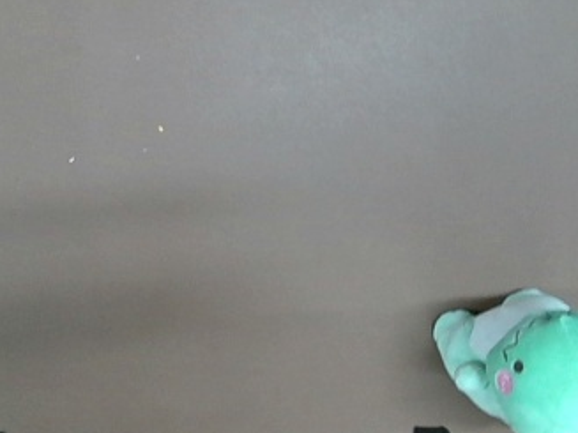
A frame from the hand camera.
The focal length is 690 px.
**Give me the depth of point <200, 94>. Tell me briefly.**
Roughly 57.3 cm.

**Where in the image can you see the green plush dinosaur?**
<554, 389>

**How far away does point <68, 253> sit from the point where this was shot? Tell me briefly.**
Maybe 58.9 cm.

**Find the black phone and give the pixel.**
I can't answer that: there isn't a black phone in the photo.

